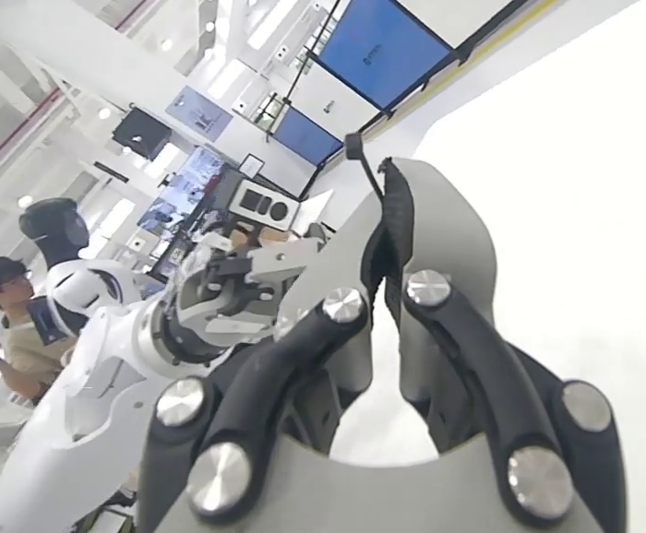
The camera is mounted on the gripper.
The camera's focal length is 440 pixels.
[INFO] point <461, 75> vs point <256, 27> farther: point <256, 27>
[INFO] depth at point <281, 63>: 6.39 m
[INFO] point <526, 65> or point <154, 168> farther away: point <154, 168>
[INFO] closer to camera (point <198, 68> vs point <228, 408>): point <228, 408>
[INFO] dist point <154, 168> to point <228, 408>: 6.37 m
